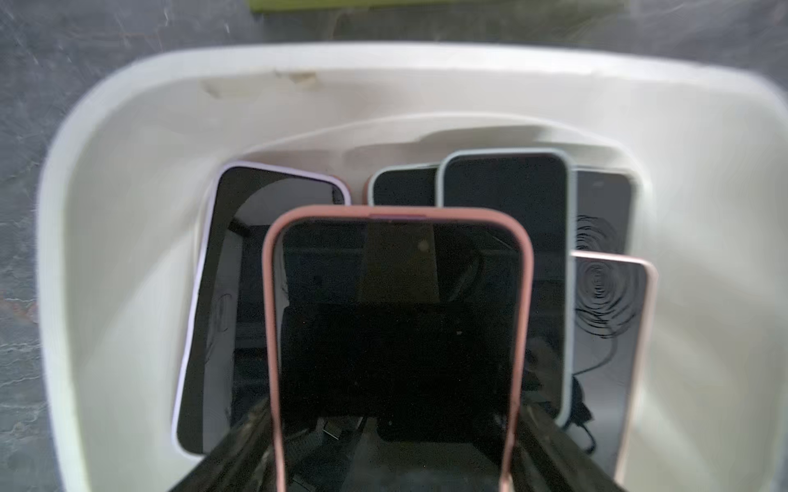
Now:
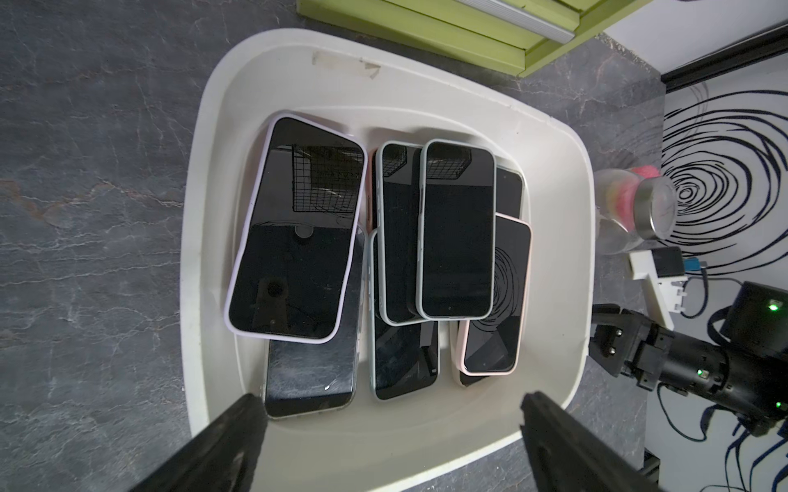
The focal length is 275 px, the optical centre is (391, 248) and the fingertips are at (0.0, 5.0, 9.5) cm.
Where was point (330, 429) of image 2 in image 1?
out of view
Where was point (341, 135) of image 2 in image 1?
[305, 174]
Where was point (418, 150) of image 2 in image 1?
[430, 173]
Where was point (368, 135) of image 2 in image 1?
[355, 163]
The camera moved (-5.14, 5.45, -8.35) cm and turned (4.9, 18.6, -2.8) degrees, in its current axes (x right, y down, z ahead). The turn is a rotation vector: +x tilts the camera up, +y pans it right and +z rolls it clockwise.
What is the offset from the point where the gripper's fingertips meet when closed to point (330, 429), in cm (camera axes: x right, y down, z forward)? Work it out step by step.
In image 1: out of view, so can't triangulate
Depth by eye ~ 22.4 cm
Right of the camera ~ -5.0 cm
Down from the camera ~ 13.8 cm
Offset = (right, down, depth) - fingertips = (-5.0, 13.8, 22.4) - (0.0, 5.0, 9.5) = (-5.0, 8.8, 12.9) cm
Between the fingers? no
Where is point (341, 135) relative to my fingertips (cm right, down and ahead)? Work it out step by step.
In image 1: (305, 174)
Lens distortion: small
Corrected for the turn = (305, 174) rotated by (-4.9, -18.6, 2.8) degrees = (199, 181)
Disparity in x = 199 - 341 = -142 px
Pixels from centre = 199 - 391 = -192 px
Depth = (focal length * move right - pixels from centre * move ahead) / disparity = (275 * (-5.14) - (-192) * (-8.35)) / (-142) = (-1413.5 - 1603.2) / (-142) = -3016.7 / (-142) = 21.2 cm
Right of the camera ~ -3.8 cm
Down from the camera ~ -8.2 cm
Offset = (right, down, depth) - fingertips = (-3.8, -8.2, 21.2) - (0.0, 5.0, 9.5) = (-3.8, -13.2, 11.7) cm
Between the fingers? no
